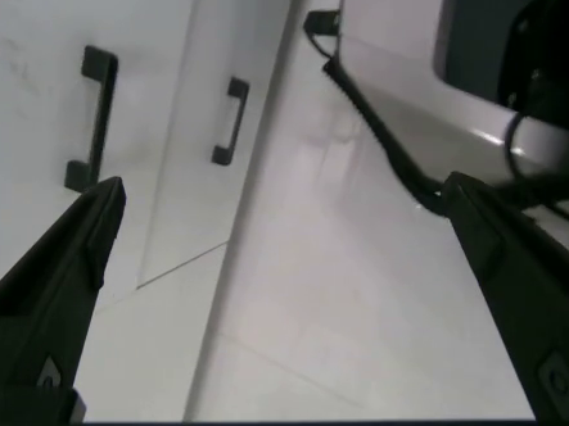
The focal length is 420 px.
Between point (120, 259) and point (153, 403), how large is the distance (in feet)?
0.840

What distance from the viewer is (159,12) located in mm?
313

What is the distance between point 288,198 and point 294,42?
0.237 metres

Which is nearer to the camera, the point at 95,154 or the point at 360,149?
the point at 95,154

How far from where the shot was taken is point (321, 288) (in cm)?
68.4

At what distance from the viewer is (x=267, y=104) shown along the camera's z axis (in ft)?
1.708

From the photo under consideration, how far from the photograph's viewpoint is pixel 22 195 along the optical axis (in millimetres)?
257

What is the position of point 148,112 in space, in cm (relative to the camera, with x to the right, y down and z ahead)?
(-10.9, -8.1, 33.6)

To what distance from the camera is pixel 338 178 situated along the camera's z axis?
2.125 ft

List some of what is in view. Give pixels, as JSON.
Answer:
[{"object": "black cable", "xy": [387, 132]}]

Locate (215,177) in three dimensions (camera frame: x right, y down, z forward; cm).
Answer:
(-7.6, -3.8, 46.4)

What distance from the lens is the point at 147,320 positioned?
1.438 feet

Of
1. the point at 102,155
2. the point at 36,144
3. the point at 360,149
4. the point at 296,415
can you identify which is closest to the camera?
the point at 36,144

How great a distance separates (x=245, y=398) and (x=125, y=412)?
0.334 meters

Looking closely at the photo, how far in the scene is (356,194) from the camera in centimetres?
64.3

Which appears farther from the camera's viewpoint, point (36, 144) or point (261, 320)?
point (261, 320)

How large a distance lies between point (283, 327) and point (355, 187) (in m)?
0.262

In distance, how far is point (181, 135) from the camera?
38.6 cm
